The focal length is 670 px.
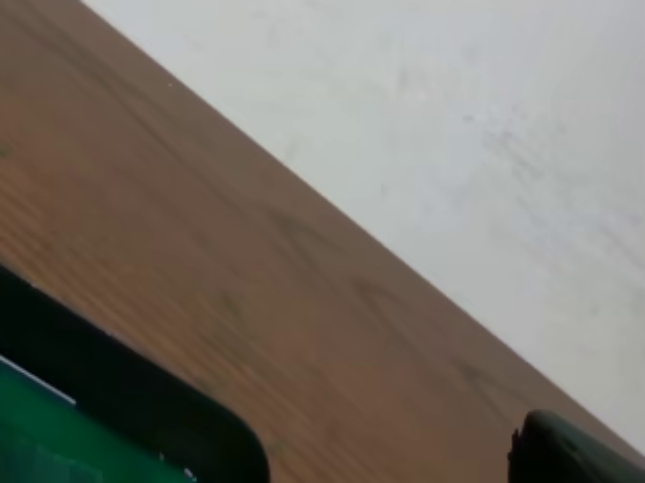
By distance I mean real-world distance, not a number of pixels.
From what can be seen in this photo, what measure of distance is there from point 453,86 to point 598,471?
1.703 feet

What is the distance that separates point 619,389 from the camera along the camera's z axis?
2.208 feet

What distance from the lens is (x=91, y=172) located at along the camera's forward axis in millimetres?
425

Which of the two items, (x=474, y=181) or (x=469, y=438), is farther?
(x=474, y=181)

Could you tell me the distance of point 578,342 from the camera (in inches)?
25.88

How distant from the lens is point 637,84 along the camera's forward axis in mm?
556

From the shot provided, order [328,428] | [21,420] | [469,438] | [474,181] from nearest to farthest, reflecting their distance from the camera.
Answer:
[21,420]
[328,428]
[469,438]
[474,181]

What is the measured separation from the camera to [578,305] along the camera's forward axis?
25.23 inches

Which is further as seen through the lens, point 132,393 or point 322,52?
point 322,52

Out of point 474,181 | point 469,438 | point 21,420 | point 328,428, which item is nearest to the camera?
point 21,420

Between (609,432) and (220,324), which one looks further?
(609,432)

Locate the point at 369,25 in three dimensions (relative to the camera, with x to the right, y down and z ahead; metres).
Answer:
(0.038, -0.181, 0.553)

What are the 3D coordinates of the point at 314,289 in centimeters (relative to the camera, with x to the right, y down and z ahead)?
(-0.8, 3.6, 51.1)

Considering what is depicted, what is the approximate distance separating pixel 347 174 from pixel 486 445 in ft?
0.832

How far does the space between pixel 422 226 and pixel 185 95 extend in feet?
0.835

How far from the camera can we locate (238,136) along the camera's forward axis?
632mm

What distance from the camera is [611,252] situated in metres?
0.617

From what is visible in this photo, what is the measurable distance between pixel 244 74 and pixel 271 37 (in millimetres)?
41

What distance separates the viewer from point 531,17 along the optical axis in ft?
1.772

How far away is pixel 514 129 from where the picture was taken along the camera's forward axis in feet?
1.898

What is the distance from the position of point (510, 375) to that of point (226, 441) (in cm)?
40.6

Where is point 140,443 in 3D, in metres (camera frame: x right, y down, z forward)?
(-0.082, 0.090, 0.295)

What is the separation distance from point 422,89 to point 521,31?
0.088m
